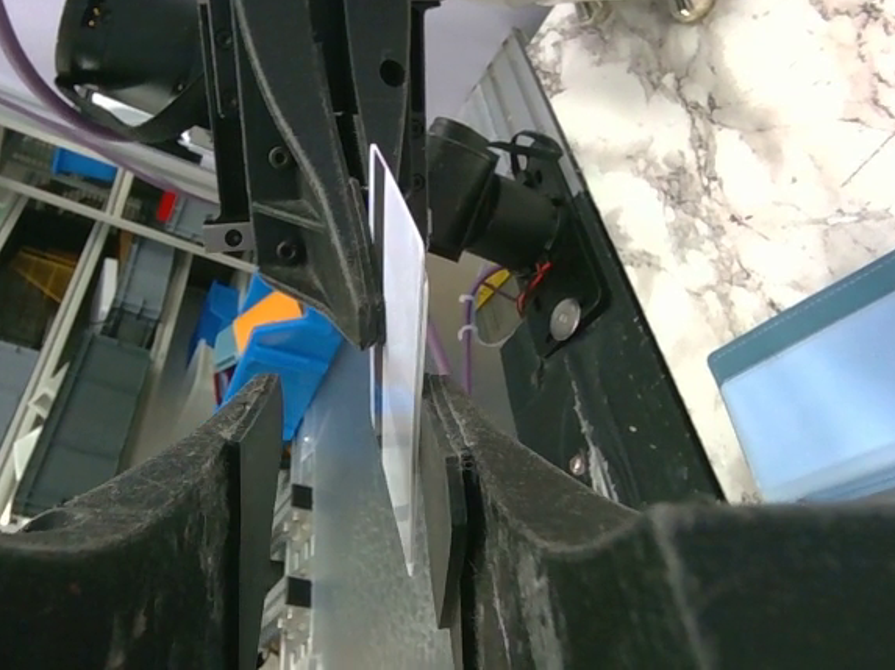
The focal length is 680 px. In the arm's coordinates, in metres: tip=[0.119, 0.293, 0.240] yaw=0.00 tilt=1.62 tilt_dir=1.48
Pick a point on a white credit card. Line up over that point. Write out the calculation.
White credit card: at (399, 356)
Spot straight below the gripper: (385, 394)
Error right in the picture ≈ 0.011 m
Error up in the picture ≈ 0.002 m
Picture right, in the arm's axes = (cos(yaw), sin(yaw)) = (cos(0.00), sin(0.00)) = (1.000, 0.000)
Picture up, in the arm's axes = (-sin(yaw), cos(yaw)) = (0.000, 1.000)
Move = error right × picture right + error up × picture up = 0.011 × (1.000, 0.000) + 0.002 × (0.000, 1.000) = (0.011, 0.002) m
Goal = tip + move = (0.119, 0.293) + (0.011, 0.002) = (0.130, 0.295) m
Length of the move = √(0.011² + 0.002²) = 0.011 m
Lined up before moving (within 0.02 m)? 0.011 < 0.02, so yes
